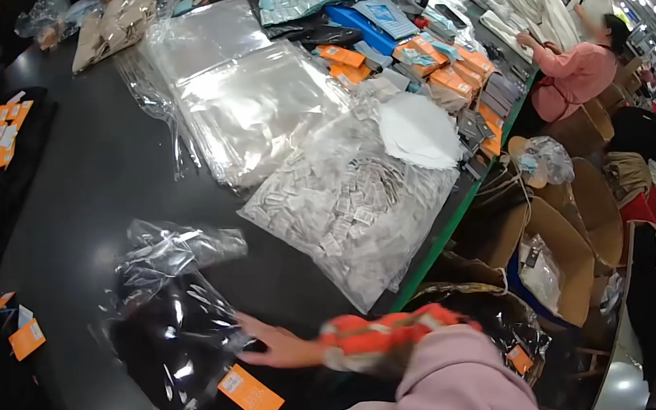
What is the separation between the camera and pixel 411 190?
0.60 meters

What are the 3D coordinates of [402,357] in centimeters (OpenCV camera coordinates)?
(9.8, 21.1, 36.1)

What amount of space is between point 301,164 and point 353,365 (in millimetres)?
415

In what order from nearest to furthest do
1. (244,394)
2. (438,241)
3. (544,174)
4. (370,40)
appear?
(244,394)
(438,241)
(370,40)
(544,174)

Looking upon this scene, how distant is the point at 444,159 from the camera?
67.4 cm

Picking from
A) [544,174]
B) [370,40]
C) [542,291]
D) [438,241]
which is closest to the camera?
[438,241]

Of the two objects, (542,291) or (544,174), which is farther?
(544,174)

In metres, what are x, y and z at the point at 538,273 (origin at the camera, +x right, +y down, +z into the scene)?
(0.885, 0.293, 1.003)

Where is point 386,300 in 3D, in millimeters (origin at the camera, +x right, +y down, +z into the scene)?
(122, 204, 600)

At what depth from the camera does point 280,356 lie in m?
0.44

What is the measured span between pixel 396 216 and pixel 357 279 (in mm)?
151

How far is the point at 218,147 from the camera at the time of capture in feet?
2.08

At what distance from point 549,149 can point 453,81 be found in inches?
29.08

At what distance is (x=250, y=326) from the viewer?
48.2 centimetres

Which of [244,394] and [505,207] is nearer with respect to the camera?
[244,394]

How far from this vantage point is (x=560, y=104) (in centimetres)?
120.7

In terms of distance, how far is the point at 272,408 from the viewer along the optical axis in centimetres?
43.1

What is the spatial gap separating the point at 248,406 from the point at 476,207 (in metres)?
1.28

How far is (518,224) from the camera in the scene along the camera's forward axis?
3.448 ft

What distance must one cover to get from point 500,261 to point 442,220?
0.51 metres

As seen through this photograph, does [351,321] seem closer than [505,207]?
Yes

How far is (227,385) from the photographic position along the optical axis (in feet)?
1.48

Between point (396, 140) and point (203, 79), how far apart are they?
531 millimetres
